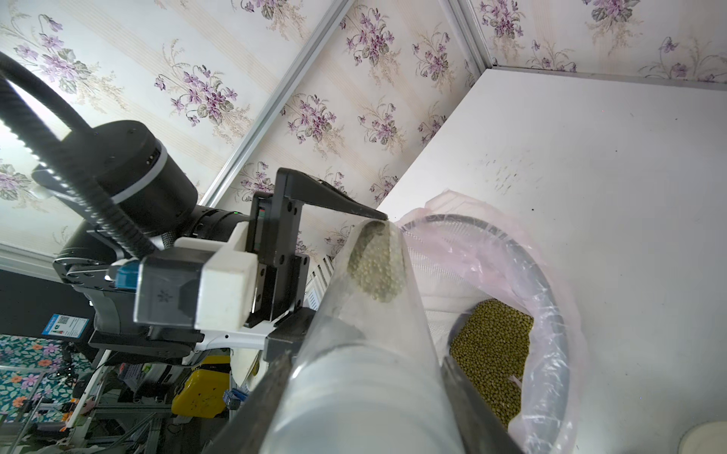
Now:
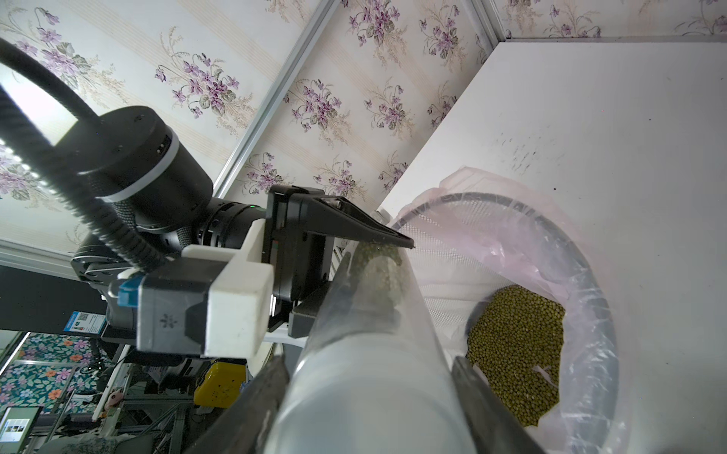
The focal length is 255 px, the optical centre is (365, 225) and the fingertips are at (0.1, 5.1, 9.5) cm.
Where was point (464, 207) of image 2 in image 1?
[447, 227]
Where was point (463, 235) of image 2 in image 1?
[446, 252]
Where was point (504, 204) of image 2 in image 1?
[481, 227]
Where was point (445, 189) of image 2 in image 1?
[429, 210]
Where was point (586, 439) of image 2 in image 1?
[541, 437]
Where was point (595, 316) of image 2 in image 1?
[552, 330]
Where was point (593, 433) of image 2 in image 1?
[547, 432]
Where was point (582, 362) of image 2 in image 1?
[540, 370]
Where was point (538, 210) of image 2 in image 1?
[509, 235]
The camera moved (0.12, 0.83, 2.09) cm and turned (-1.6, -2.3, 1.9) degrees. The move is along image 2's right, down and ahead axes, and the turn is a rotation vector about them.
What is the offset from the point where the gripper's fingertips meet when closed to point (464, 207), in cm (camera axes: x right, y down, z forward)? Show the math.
Same point in image 1: (447, 227)
Lens distortion: small, but non-square pixels can throw off triangulation
Depth ≈ 25.8 cm
Right of the camera = (x - centre x) · depth / focal length = (464 - 365) · 25.8 / 255 = 10.0 cm
Down from the camera = (y - centre y) · depth / focal length = (207 - 225) · 25.8 / 255 = -1.8 cm
Offset = (right, down, depth) - fingertips = (10.0, -1.8, 25.8) - (0.1, 5.1, 9.5) = (9.9, -6.9, 16.3) cm
Between the fingers? no
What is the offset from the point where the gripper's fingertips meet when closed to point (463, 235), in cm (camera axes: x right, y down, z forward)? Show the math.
Same point in image 1: (446, 252)
Lens distortion: small
With the camera's turn undone = (446, 252) rotated by (1.6, 2.3, -1.9) degrees = (458, 242)
Parallax in y = 242 - 235 = 7 px, too small to triangulate
Depth ≈ 28.8 cm
Right of the camera = (x - centre x) · depth / focal length = (463 - 365) · 28.8 / 255 = 11.1 cm
Down from the camera = (y - centre y) · depth / focal length = (235 - 225) · 28.8 / 255 = 1.1 cm
Offset = (right, down, depth) - fingertips = (11.1, 1.1, 28.8) - (0.1, 5.1, 9.5) = (11.0, -4.0, 19.3) cm
Between the fingers? no
